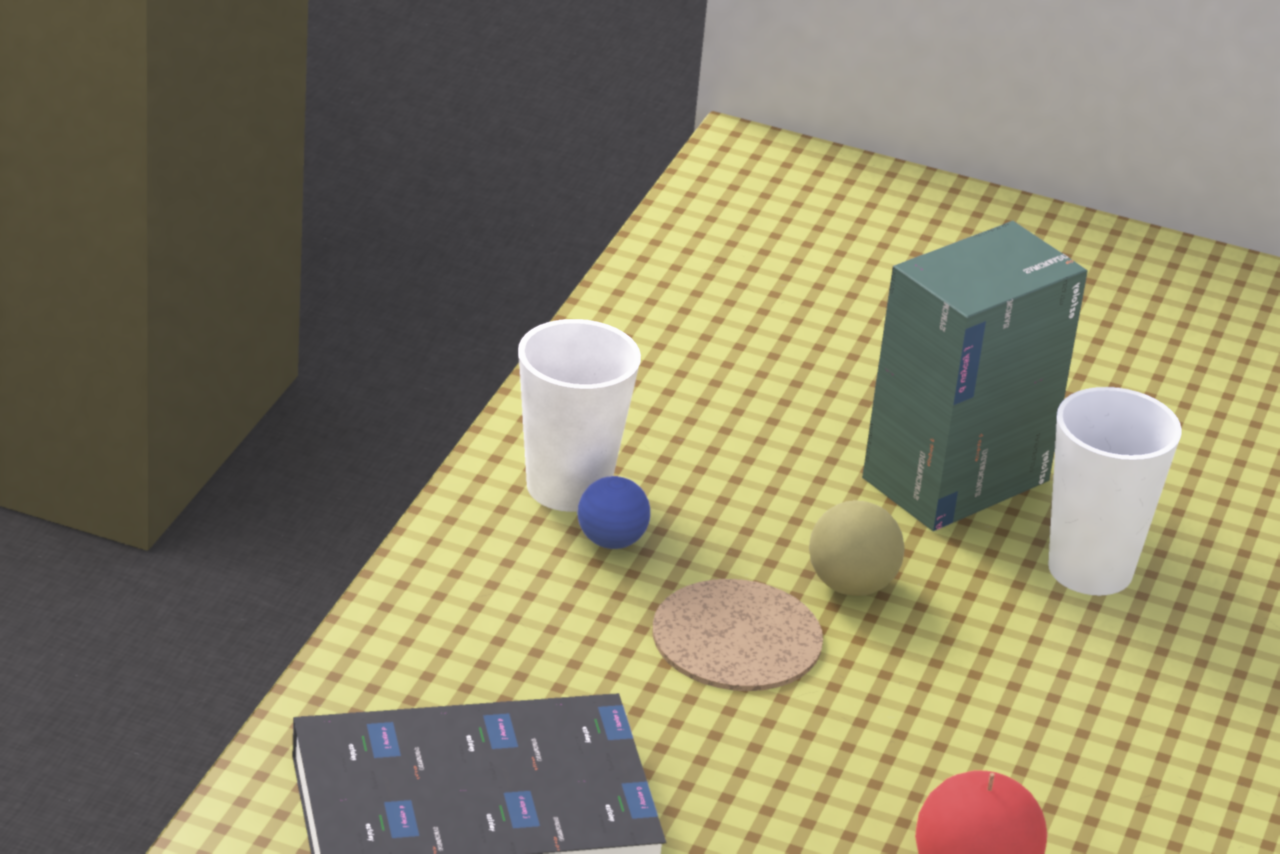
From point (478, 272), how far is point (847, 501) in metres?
1.787

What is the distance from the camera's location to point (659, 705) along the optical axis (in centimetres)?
191.2

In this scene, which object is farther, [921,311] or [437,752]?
[921,311]

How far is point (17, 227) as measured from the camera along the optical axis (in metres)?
3.140

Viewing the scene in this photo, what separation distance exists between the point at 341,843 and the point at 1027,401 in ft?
1.767

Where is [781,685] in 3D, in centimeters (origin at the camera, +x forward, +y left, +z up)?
(193.4, -7.9, -14.5)

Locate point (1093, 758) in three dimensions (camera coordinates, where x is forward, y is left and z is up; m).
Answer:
(1.904, -0.251, -0.183)

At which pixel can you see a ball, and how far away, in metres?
(614, 512), 1.998 metres

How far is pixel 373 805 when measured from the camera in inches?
70.17

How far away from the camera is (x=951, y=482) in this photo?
2050 mm

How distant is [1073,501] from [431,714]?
0.406 meters

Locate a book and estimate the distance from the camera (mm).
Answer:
(476, 780), 1805 mm

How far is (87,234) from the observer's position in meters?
3.114

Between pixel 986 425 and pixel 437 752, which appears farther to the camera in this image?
pixel 986 425

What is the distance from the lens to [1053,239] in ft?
7.718

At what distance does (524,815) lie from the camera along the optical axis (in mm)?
1785

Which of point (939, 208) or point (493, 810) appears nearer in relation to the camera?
point (493, 810)

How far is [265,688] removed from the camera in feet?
10.323

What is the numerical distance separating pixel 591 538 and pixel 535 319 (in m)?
1.683
